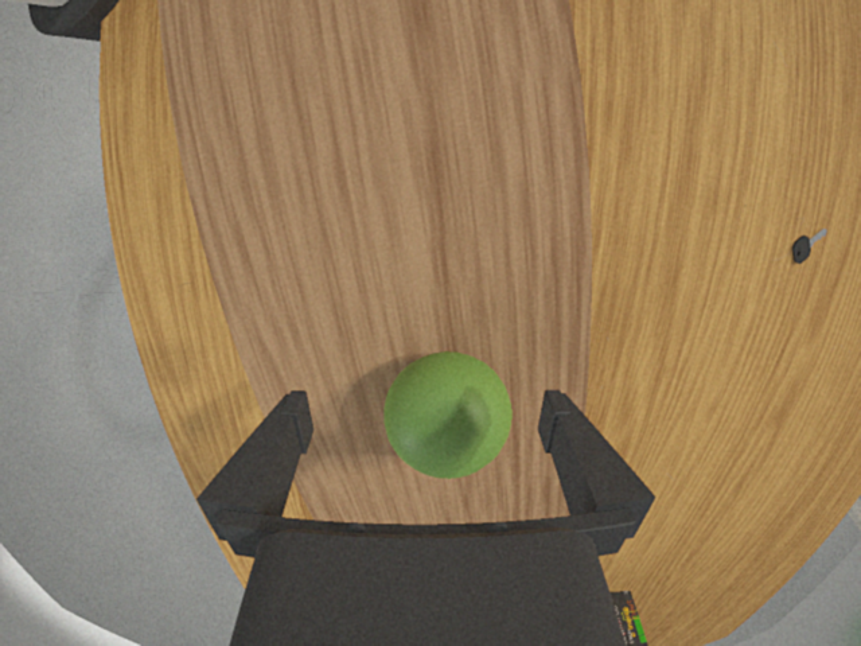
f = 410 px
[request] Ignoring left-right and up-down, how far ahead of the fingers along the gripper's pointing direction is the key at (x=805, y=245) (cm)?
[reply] 7.8
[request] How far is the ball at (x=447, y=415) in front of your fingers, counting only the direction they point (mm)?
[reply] 24
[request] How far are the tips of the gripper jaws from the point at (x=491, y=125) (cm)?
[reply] 13.5
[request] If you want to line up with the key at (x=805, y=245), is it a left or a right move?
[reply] right
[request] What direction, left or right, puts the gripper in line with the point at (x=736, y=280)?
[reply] right
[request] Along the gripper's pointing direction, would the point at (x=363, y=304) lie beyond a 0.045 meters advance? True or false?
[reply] true
